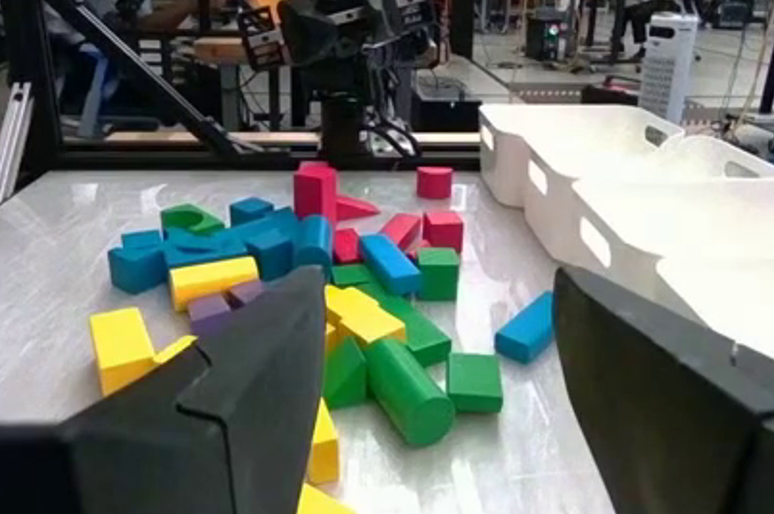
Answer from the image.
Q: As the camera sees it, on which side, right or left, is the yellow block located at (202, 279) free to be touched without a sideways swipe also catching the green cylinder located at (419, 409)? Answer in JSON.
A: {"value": "left"}
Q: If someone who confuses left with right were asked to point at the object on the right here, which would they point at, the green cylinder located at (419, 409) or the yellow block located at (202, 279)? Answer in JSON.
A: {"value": "the yellow block"}
